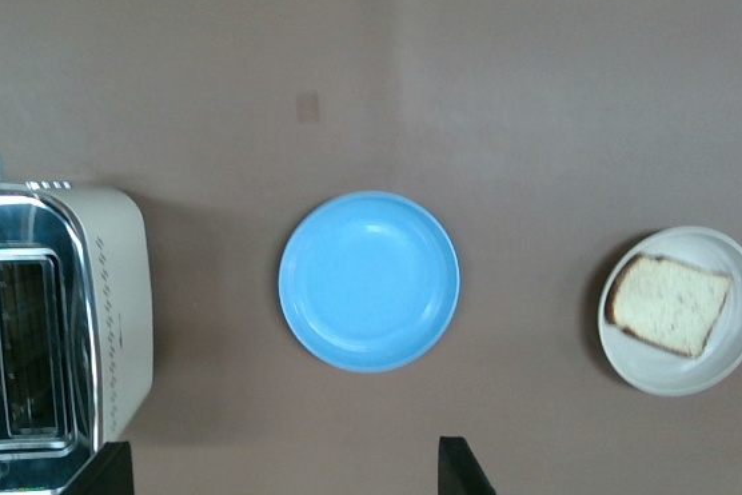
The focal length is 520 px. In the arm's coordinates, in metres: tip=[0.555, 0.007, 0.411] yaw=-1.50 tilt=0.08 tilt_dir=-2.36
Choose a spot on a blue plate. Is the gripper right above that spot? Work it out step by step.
Blue plate: at (368, 270)
Spot straight below the gripper: (293, 257)
Gap right in the picture ≈ 0.084 m
Gap up in the picture ≈ -0.018 m
Picture right, in the arm's axes = (cos(yaw), sin(yaw)) = (cos(-1.50), sin(-1.50)) = (0.071, -0.997)
Picture up, in the arm's axes = (-sin(yaw), cos(yaw)) = (0.997, 0.071)
Move = gap right · picture right + gap up · picture up = 0.084 · (0.071, -0.997) + (-0.018) · (0.997, 0.071) = (-0.012, -0.085) m
New position = tip + move = (0.555, 0.007) + (-0.012, -0.085) = (0.543, -0.078) m
Distance to move = √((-0.012)² + (-0.085)²) = 0.086 m
Lined up (within 0.02 m)? 0.086 ≥ 0.02, so no
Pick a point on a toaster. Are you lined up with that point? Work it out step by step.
Toaster: at (52, 252)
Spot straight below the gripper: (293, 257)
Gap right in the picture ≈ -0.179 m
Gap up in the picture ≈ 0.034 m
Picture right, in the arm's axes = (cos(yaw), sin(yaw)) = (cos(-1.50), sin(-1.50)) = (0.071, -0.997)
Picture up, in the arm's axes = (-sin(yaw), cos(yaw)) = (0.997, 0.071)
Move = gap right · picture right + gap up · picture up = -0.179 · (0.071, -0.997) + 0.034 · (0.997, 0.071) = (0.021, 0.181) m
New position = tip + move = (0.555, 0.007) + (0.021, 0.181) = (0.576, 0.188) m
Distance to move = √(0.021² + 0.181²) = 0.182 m
Lined up (within 0.02 m)? 0.182 ≥ 0.02, so no
